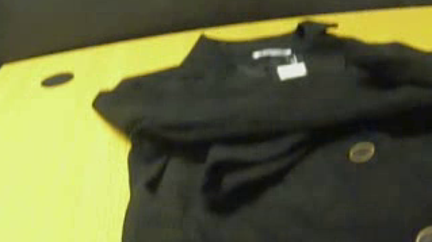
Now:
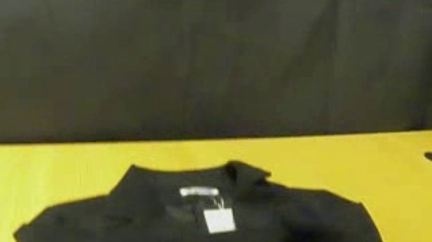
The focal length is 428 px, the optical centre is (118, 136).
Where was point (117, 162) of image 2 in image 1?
[188, 40]
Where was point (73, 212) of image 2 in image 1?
[148, 80]
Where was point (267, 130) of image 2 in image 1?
[341, 6]
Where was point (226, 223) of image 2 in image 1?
[298, 72]
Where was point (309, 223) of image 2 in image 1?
[376, 58]
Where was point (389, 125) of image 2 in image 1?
out of view
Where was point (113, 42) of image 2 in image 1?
out of view
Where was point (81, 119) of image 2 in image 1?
[156, 18]
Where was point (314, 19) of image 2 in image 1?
out of view
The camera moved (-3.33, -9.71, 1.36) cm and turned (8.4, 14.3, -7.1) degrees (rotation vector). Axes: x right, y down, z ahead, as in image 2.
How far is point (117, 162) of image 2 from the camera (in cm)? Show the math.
Same point in image 1: (188, 40)
Lens distortion: too large to triangulate
Estimated depth ≈ 65.2 cm
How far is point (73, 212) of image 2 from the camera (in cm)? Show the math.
Same point in image 1: (148, 80)
Lens distortion: too large to triangulate
Estimated depth ≈ 46.6 cm
